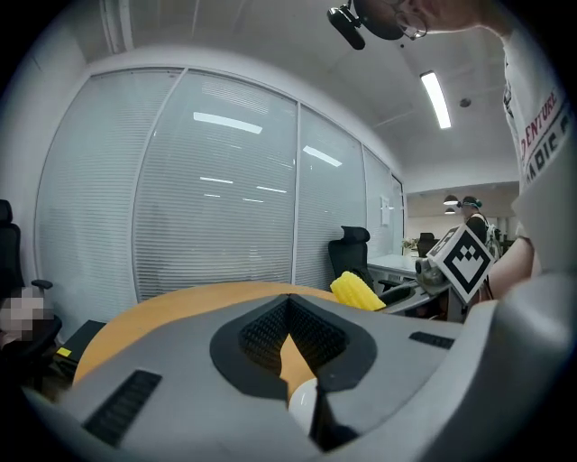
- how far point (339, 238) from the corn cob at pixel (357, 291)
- 117.1 cm
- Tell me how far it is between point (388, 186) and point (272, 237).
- 228.5 cm
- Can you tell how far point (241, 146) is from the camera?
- 81.4 cm
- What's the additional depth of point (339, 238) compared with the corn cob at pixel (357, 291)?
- 109.8 cm
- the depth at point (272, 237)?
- 93.3 cm
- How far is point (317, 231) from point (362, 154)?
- 133.8 cm
